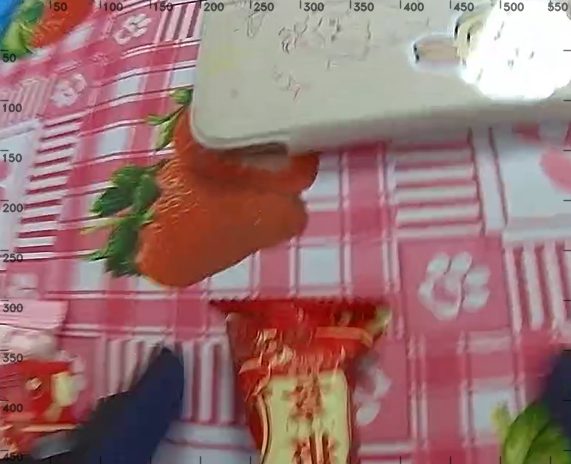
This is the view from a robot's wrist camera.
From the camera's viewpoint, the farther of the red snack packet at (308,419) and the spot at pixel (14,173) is the spot at pixel (14,173).
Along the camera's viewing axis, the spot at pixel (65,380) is 0.112 m out.
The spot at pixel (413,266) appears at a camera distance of 0.122 m.
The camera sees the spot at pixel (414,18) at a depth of 0.137 m.
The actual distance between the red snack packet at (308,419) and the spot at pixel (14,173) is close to 0.170 m.
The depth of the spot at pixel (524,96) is 0.118 m.
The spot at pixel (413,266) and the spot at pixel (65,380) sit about 0.103 m from each other.
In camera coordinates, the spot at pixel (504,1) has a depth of 0.131 m.
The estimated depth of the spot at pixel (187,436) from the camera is 0.122 m.
